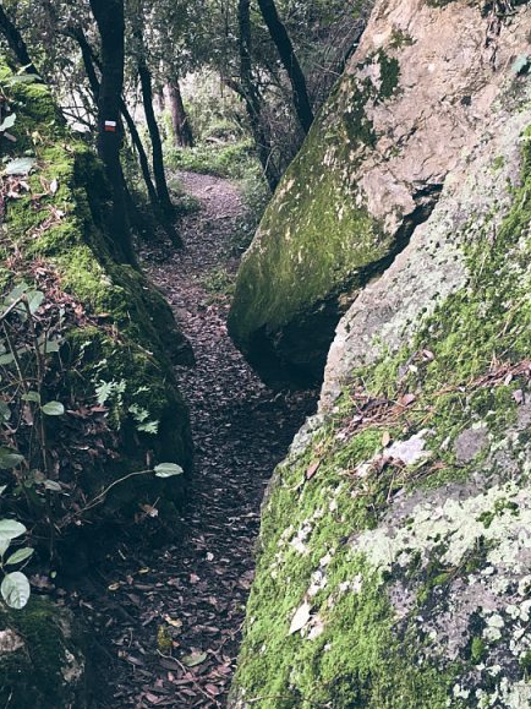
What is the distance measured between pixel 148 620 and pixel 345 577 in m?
1.36

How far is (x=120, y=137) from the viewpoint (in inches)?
403

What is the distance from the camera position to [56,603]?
387 cm

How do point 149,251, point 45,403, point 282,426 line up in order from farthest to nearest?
1. point 149,251
2. point 282,426
3. point 45,403

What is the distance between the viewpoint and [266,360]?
6.79m

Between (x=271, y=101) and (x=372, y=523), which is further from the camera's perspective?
(x=271, y=101)

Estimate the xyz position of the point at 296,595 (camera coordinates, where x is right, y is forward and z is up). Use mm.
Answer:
(128, 3476, -1013)

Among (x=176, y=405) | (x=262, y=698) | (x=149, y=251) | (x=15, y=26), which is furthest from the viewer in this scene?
(x=149, y=251)

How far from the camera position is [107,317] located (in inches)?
189

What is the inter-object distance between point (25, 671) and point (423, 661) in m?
1.60

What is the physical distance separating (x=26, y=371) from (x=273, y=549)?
1592mm

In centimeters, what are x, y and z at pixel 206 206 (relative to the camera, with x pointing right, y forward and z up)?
(-140, 1854, 349)

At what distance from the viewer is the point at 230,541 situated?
4.91 m

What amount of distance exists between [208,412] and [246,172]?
13.2m

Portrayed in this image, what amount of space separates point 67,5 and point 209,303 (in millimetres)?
4559

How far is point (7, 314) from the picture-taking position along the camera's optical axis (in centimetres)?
396

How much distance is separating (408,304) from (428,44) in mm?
2597

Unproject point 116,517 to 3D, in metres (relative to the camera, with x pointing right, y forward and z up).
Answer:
(-0.83, 4.48, -0.90)

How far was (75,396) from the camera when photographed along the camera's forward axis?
4.52 metres

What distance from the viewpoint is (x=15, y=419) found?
4.13 metres

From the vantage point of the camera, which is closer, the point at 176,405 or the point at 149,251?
the point at 176,405

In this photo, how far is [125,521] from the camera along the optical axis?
4529 mm
